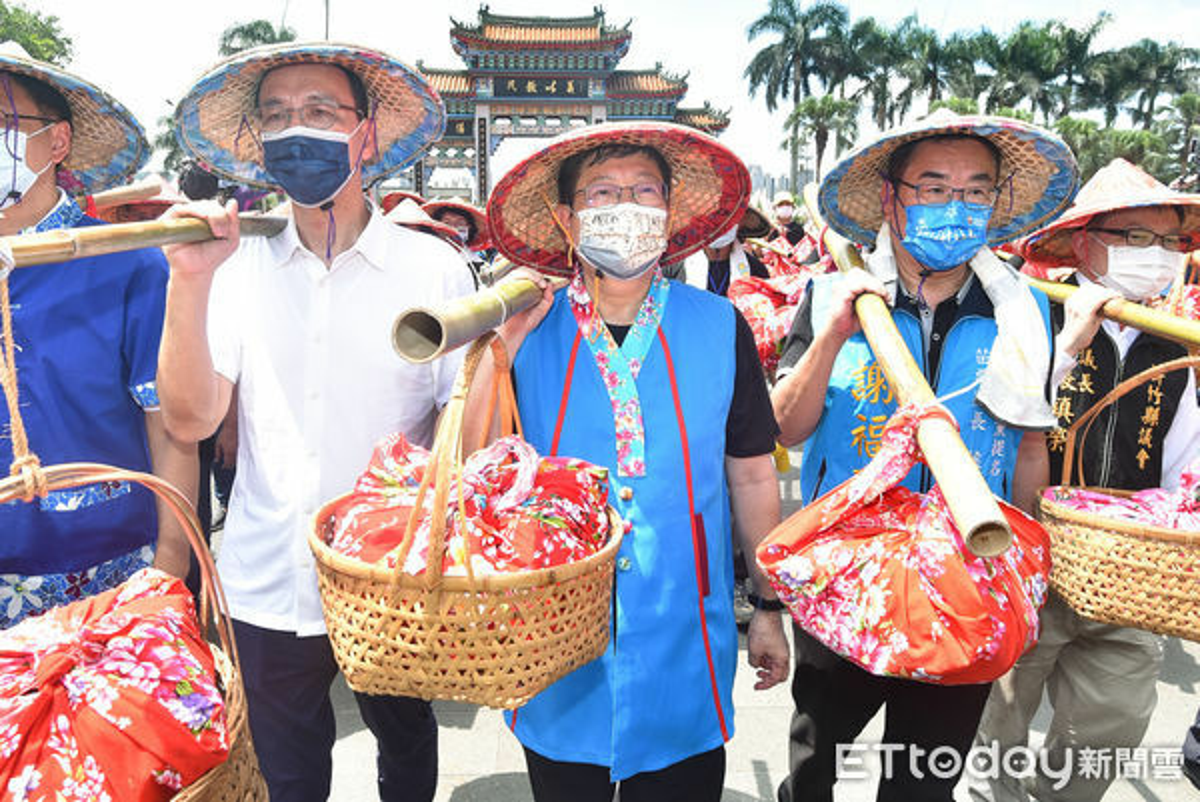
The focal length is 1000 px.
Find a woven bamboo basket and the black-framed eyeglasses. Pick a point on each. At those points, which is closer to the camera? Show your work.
Woven bamboo basket: at (461, 609), depth ≈ 101.4 cm
Black-framed eyeglasses: at (953, 191), depth ≈ 154.6 cm
Depths: 101.4 < 154.6
Answer: woven bamboo basket
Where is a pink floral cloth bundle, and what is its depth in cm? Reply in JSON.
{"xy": [485, 513], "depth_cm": 112.4}
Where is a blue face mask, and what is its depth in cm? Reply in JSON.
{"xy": [309, 163], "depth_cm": 144.2}
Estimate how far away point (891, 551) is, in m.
1.235
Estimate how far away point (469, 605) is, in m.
1.013
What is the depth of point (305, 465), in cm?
148.4
